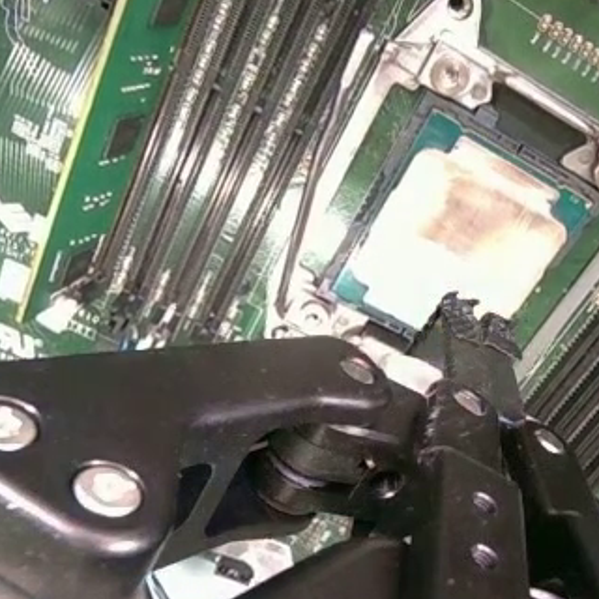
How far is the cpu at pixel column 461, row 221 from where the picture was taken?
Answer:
about 18.0 cm
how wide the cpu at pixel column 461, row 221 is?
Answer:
about 4.4 cm
